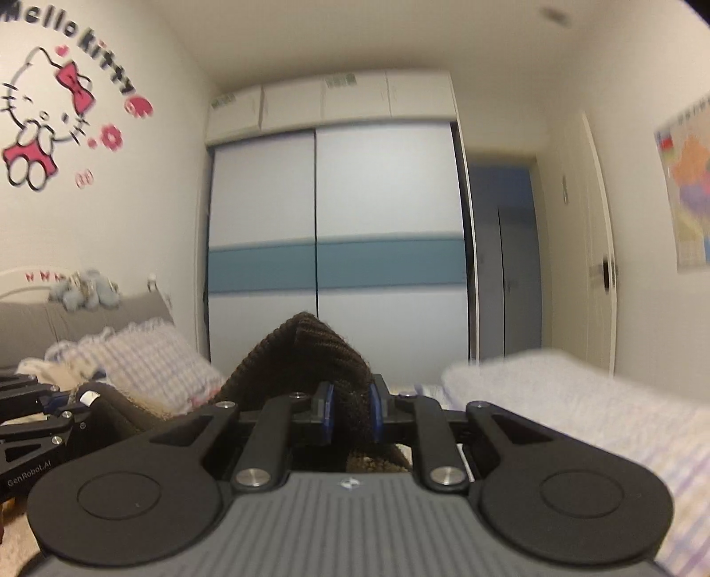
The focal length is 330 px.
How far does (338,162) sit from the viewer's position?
6.270 ft

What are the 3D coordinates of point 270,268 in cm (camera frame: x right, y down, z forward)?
(-48.4, -20.3, 197.3)

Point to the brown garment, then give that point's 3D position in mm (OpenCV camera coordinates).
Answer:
(306, 355), at (-18, 22, 134)

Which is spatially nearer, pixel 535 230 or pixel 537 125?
pixel 537 125

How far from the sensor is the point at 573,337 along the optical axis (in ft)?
6.160

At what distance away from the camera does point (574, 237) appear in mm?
1836

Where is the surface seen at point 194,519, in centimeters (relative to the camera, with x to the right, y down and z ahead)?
(-2.6, 3.6, 4.1)

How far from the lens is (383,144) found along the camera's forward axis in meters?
1.869

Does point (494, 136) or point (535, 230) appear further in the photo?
point (535, 230)

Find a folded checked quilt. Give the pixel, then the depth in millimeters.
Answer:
[577, 400], 749 millimeters

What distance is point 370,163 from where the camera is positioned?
1879mm

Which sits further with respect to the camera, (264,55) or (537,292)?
(537,292)

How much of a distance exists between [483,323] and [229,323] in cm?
270.7

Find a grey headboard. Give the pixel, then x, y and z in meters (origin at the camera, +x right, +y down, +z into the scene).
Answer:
(89, 315), at (-0.953, 0.052, 0.936)

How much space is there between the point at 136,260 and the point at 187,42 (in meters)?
1.562

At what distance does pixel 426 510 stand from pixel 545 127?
2996 mm

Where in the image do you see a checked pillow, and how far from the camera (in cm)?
(151, 360), 100.3 cm

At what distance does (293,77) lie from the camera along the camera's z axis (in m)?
2.082

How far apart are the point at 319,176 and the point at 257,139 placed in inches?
22.23

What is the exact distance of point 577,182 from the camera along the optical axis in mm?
1695

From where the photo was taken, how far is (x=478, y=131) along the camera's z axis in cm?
219.3

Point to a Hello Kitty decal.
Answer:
[49, 111]
